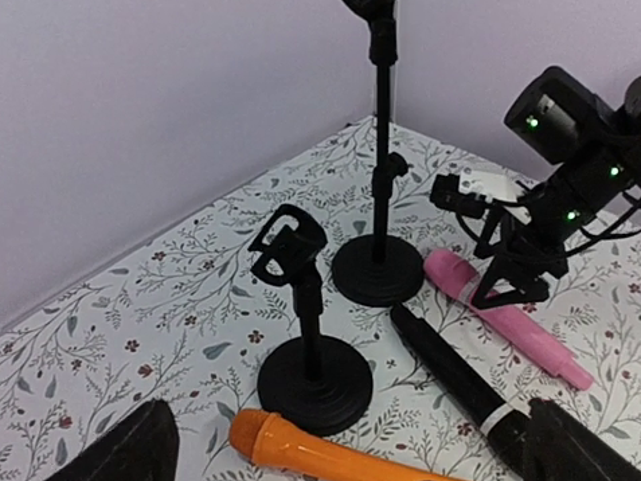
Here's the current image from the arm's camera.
Input: On the image's horizontal axis, does the tallest stand at pixel (x=375, y=266) fall left or right of the orange microphone? Answer in JSON.
Output: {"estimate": "right"}
Input: Hey, can you tell me whether the tallest stand at pixel (x=375, y=266) is closer to the camera or farther from it than the orange microphone? Answer in JSON.
Output: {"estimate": "farther"}
Input: vertically in the picture, does the orange microphone go down or up to reach the tallest stand at pixel (x=375, y=266)? Answer in JSON.
Output: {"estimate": "up"}
